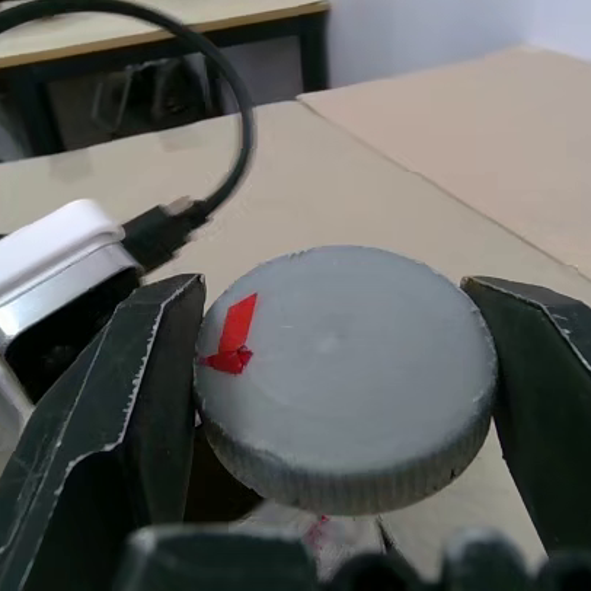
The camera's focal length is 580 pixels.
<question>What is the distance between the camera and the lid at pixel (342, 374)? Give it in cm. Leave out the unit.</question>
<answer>8</answer>
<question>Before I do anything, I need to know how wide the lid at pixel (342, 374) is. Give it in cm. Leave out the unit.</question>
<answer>4</answer>
